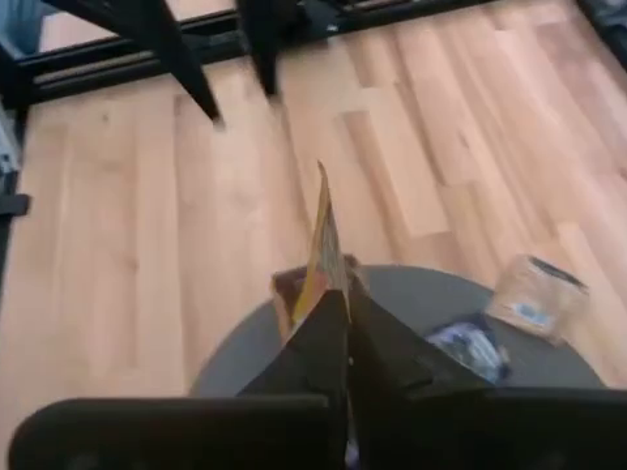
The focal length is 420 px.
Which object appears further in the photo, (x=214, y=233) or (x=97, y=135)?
(x=97, y=135)

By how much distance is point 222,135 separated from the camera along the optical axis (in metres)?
0.501

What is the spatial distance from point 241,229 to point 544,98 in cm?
36.9

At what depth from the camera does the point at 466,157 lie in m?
0.455

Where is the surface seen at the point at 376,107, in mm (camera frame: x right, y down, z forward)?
(74, -149, 497)

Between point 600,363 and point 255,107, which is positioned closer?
point 600,363

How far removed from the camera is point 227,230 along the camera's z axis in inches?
17.37

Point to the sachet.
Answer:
(325,255)

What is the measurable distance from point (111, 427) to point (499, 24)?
63.1 centimetres

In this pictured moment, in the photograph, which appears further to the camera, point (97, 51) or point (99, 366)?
point (97, 51)

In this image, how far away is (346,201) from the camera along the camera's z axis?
1.456 ft

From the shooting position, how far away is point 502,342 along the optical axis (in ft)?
1.196

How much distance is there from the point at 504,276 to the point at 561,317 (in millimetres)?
56

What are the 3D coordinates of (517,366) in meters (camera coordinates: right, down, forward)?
(0.171, 0.110, 0.355)

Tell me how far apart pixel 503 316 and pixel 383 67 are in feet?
1.075

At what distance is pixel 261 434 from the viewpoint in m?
0.035

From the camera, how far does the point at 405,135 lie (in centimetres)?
47.5

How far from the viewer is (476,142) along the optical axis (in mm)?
462
